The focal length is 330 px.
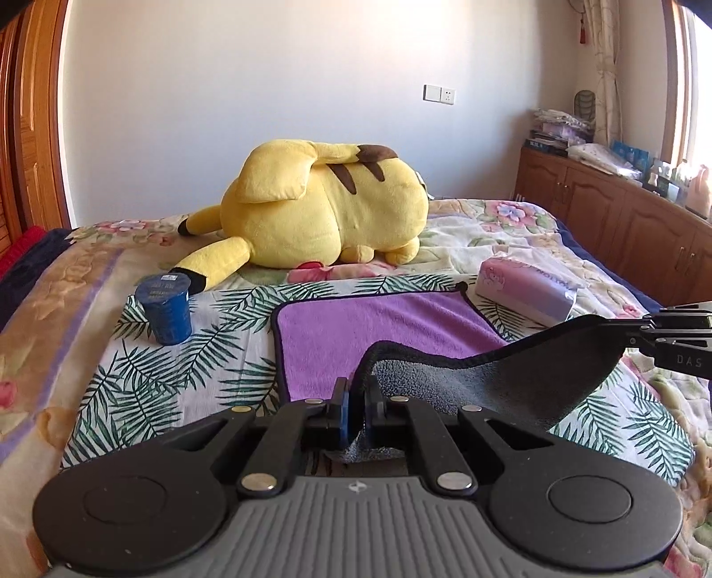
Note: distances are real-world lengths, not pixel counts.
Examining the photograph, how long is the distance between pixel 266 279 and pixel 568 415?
17.82 inches

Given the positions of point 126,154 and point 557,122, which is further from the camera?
point 557,122

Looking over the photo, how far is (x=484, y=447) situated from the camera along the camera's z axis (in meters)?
0.07

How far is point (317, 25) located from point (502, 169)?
1.23 metres

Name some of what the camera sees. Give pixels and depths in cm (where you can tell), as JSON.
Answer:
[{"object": "yellow plush toy", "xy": [321, 209], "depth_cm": 52.0}, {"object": "bed", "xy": [54, 285]}, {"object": "towel", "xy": [383, 325], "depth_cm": 39.3}, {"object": "palm-leaf cloth", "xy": [147, 369], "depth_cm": 29.7}]

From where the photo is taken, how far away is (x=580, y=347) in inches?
7.58

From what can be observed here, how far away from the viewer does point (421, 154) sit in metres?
1.50

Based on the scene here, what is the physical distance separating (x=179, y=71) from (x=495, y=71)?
1534mm

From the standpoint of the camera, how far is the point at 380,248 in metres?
0.60

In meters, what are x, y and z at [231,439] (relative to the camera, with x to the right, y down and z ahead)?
(-0.033, 0.034, 0.075)

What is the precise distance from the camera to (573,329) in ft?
0.65

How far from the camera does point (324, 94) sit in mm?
1239

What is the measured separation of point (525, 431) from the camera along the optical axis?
0.08 m

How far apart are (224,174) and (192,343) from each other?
125.5 centimetres

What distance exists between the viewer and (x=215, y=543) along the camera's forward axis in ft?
0.13

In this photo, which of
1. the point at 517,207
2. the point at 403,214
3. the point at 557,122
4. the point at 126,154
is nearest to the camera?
the point at 403,214

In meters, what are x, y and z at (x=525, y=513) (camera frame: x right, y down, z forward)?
(0.031, 0.038, 0.047)

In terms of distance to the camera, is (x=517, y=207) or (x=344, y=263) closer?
(x=344, y=263)
